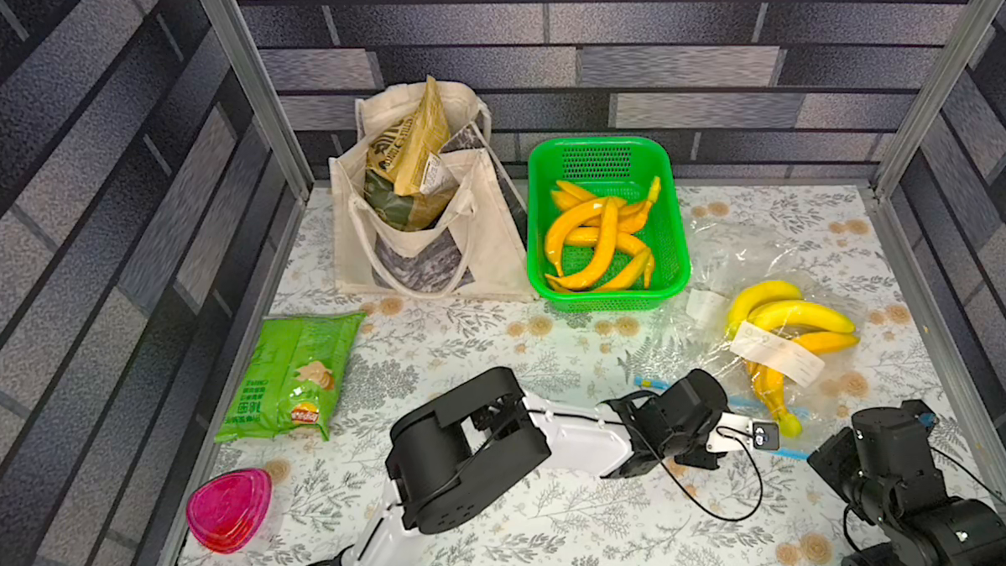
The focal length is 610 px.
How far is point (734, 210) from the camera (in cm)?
119.0
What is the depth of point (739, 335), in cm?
93.6
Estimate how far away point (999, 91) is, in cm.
94.9
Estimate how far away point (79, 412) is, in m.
0.699
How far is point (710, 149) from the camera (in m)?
1.228
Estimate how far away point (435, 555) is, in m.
0.807
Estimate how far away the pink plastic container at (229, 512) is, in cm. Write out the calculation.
True size ≈ 9.5 cm
Endpoints: (229, 470), (229, 553)
Size in pixels = 553 - 470 = 83 px
Depth = focal length × true size / size in pixels = 610 × 9.5 / 83 = 69.8 cm
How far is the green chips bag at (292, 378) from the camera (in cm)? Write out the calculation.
True size ≈ 14.5 cm
Endpoints: (245, 364), (338, 392)
Size in pixels = √((338 - 245)² + (392 - 364)²) = 97 px
Depth = focal length × true size / size in pixels = 610 × 14.5 / 97 = 91.2 cm
